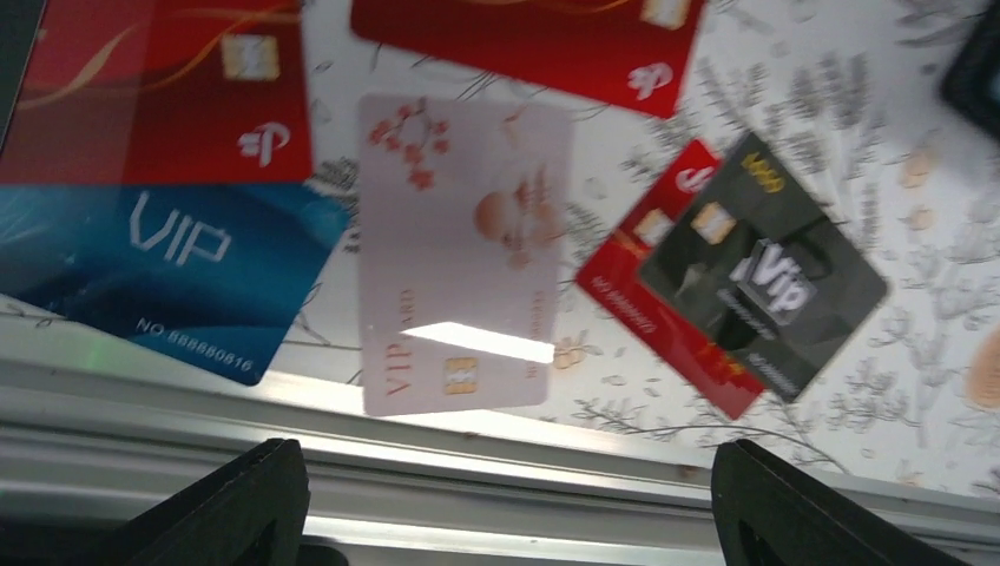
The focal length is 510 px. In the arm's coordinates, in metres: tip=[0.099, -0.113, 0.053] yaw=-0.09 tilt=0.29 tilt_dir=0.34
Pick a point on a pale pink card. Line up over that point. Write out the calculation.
Pale pink card: at (464, 159)
Spot straight below the gripper: (463, 348)
Offset right in the image ≈ 0.002 m
Offset up in the image ≈ 0.051 m
Image right, in the arm's axes = (cos(yaw), sin(yaw)) = (cos(-0.09), sin(-0.09)) = (0.996, -0.090)
Image up, in the arm's axes = (-sin(yaw), cos(yaw)) = (0.090, 0.996)
Move = offset right × image right + offset up × image up = 0.002 × (0.996, -0.090) + 0.051 × (0.090, 0.996) = (0.007, 0.051) m
New position = tip + move = (0.099, -0.113) + (0.007, 0.051) = (0.106, -0.062) m
Length of the move = √(0.007² + 0.051²) = 0.051 m
Lined up before moving (within 0.02 m)? 0.051 ≥ 0.02, so no
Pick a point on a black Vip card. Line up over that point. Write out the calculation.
Black Vip card: at (755, 268)
Spot straight below the gripper: (463, 348)
Offset right in the image ≈ 0.093 m
Offset up in the image ≈ 0.015 m
Image right, in the arm's axes = (cos(yaw), sin(yaw)) = (cos(-0.09), sin(-0.09)) = (0.996, -0.090)
Image up, in the arm's axes = (-sin(yaw), cos(yaw)) = (0.090, 0.996)
Move = offset right × image right + offset up × image up = 0.093 × (0.996, -0.090) + 0.015 × (0.090, 0.996) = (0.094, 0.007) m
New position = tip + move = (0.099, -0.113) + (0.094, 0.007) = (0.193, -0.106) m
Length of the move = √(0.094² + 0.007²) = 0.094 m
Lined up before moving (within 0.02 m)? 0.094 ≥ 0.02, so no
